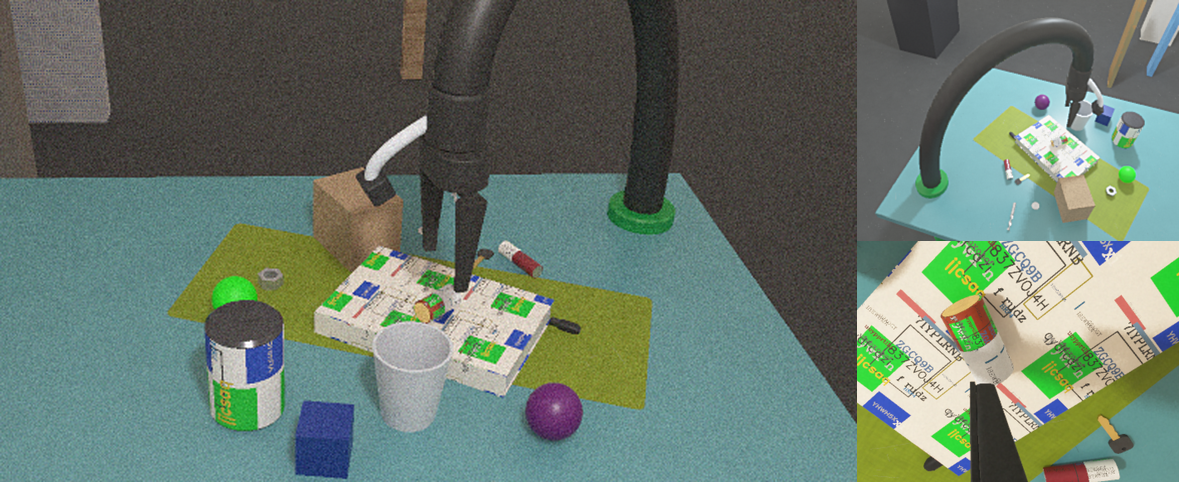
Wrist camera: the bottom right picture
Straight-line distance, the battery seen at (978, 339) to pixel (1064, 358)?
Around 2.7 in.

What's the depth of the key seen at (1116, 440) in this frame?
Around 10.7 in.

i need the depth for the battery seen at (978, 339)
Around 5.8 in.

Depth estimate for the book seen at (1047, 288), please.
Around 6.5 in.

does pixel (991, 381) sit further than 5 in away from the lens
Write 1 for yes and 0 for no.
1

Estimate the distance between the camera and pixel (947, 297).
Around 6.3 in.

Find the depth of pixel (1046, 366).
Around 7.6 in.

